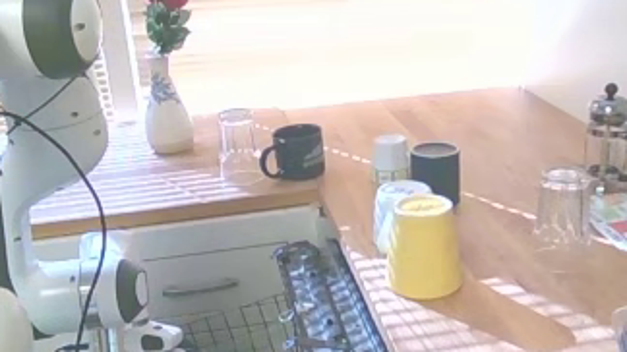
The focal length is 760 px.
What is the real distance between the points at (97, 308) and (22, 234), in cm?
13.0
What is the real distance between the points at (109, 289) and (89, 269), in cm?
3.7
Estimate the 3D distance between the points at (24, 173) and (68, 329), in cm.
22.7
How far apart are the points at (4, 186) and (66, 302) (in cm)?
16.9
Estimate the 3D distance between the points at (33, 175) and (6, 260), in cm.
13.2
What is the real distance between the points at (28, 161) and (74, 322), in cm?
22.7
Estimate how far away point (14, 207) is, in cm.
89.1
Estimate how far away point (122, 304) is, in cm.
97.4
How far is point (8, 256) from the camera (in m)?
0.92
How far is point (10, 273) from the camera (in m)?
0.94
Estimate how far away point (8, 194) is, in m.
0.88
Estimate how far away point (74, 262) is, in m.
0.99
